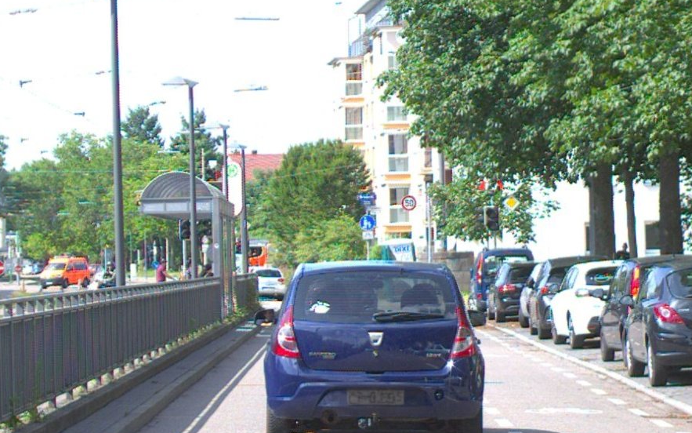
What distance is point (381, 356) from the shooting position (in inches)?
780

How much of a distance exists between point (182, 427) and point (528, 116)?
37852 millimetres

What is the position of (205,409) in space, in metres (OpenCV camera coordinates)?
(-1.40, 1.92, 26.74)

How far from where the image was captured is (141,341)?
95.8 ft

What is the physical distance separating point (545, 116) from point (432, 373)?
41514 millimetres

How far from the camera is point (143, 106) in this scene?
105 ft

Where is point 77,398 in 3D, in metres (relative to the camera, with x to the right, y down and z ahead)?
(-2.26, 1.51, 22.58)

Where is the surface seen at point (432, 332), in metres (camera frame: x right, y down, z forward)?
(0.65, 0.86, 19.82)

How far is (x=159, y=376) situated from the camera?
2960 centimetres

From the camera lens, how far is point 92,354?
2401 centimetres

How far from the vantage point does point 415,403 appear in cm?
1985

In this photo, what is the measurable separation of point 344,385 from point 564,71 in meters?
32.1

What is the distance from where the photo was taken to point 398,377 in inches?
781

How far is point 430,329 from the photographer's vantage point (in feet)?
65.5

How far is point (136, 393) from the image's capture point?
26.6m
